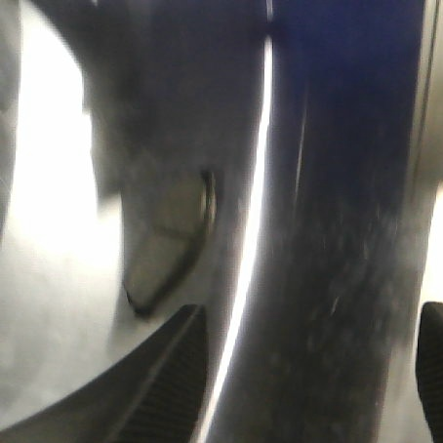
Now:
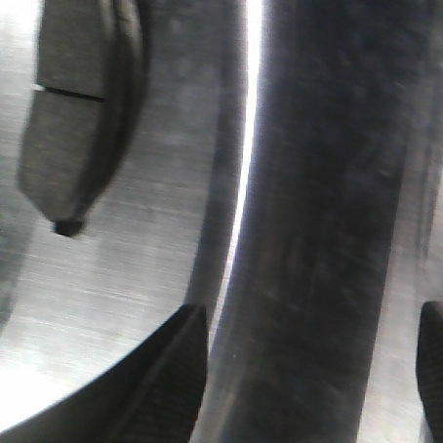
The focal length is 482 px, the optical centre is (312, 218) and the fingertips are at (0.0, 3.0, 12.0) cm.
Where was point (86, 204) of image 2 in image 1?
[160, 297]
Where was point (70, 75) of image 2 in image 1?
[177, 225]
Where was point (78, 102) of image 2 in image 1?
[173, 239]
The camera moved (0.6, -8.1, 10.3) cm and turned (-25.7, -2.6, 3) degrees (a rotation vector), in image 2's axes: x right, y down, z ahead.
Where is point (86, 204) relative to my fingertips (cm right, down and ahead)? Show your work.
In image 1: (160, 297)
Lens distortion: small
Corrected for the turn = (160, 297) rotated by (25.7, 2.6, -3) degrees = (179, 84)
Parallax in y = 84 - 204 = -120 px
Pixels from centre = 84 - 218 = -134 px
Depth = (focal length · move down - pixels from centre · move ahead) / parallax = (482 · (-8.1) - (-134) · 10.3) / (-120) = (-3904.2 - (-1380.2)) / (-120) = -2524 / (-120) = 21.0 cm
Right of the camera = (x - centre x) · depth / focal length = (86 - 312) · 21.0 / 482 = -9.8 cm
Down from the camera = (y - centre y) · depth / focal length = (204 - 218) · 21.0 / 482 = -0.6 cm
Offset = (right, down, depth) - fingertips = (-9.8, -0.6, 21.0) - (0.0, 3.0, 12.0) = (-9.8, -3.6, 9.0) cm
Is that point where the fingertips would close? no
